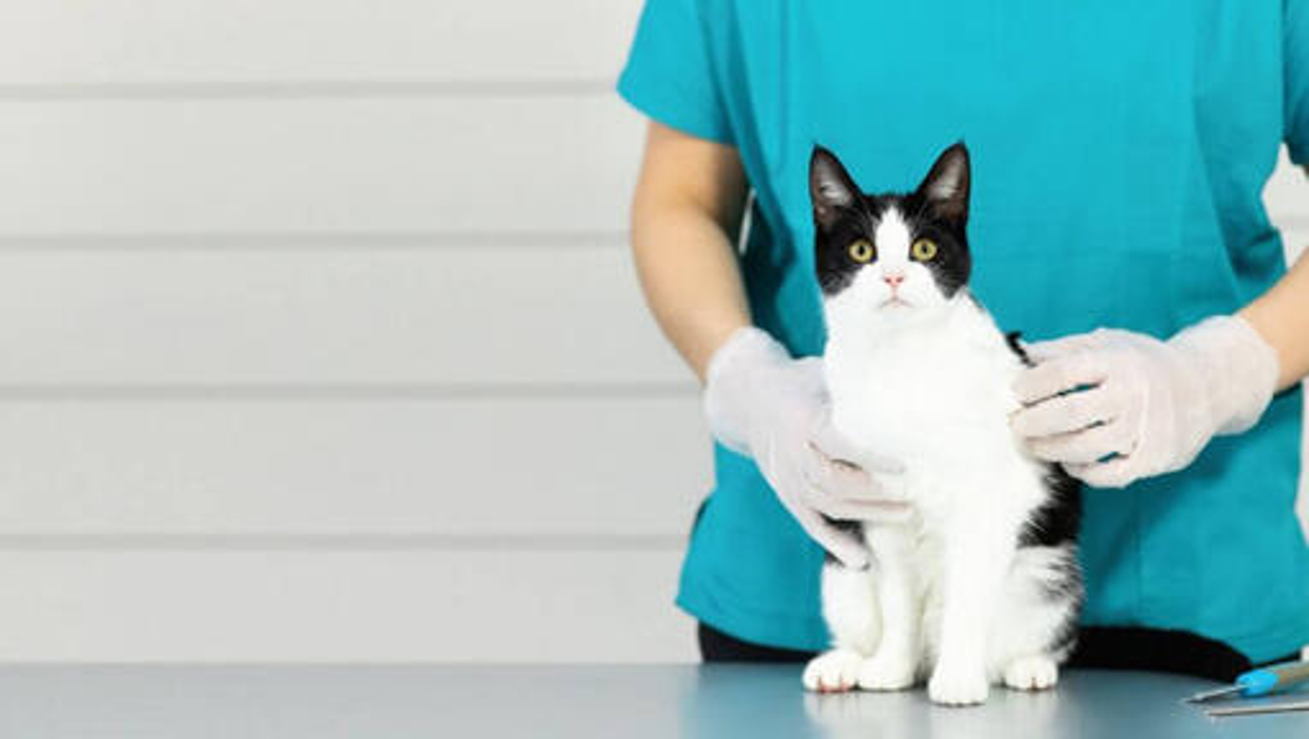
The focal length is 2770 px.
the white latex glove at [1143, 399], width
Answer in m. Round it.
Answer:
0.1
More than 0.1m wide: is that true of the black and white cat at [948, 452]?
Answer:
Yes
